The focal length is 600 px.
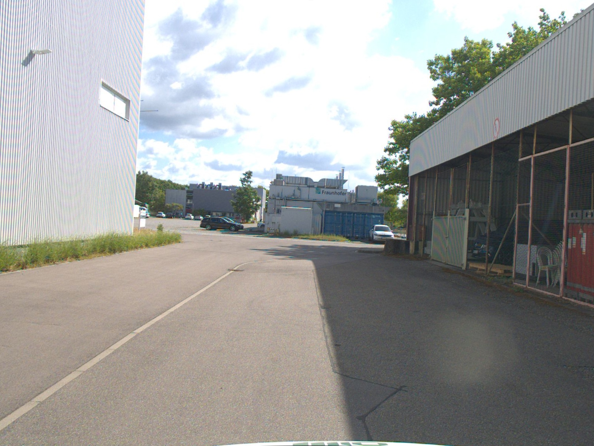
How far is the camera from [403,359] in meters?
6.83

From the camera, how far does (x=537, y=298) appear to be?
12806 mm

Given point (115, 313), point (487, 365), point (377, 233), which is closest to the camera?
point (487, 365)

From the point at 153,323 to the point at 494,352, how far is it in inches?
186

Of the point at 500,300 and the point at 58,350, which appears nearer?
the point at 58,350

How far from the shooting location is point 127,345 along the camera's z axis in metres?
7.29

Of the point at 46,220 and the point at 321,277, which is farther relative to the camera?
the point at 46,220

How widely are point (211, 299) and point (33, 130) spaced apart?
36.4ft

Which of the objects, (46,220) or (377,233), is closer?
(46,220)

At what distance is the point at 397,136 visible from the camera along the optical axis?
125 feet

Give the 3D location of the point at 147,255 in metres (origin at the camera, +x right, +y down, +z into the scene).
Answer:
(-5.45, 1.12, 21.96)

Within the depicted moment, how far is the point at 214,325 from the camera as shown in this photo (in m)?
8.82

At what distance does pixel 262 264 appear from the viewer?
69.8 ft

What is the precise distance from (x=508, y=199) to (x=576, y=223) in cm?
1883

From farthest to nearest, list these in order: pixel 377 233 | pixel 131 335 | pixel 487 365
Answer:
1. pixel 377 233
2. pixel 131 335
3. pixel 487 365

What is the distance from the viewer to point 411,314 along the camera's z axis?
33.8 feet

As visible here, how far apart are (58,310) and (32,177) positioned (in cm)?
1175

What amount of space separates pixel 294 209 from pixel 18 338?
52.0 metres

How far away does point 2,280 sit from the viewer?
12.2 metres

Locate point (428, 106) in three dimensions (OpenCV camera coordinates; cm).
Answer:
(805, -681, 3644)

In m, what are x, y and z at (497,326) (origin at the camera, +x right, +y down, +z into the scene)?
(3.09, 1.52, 9.19)

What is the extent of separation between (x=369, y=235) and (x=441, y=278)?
40.2 m

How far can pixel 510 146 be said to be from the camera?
2811cm
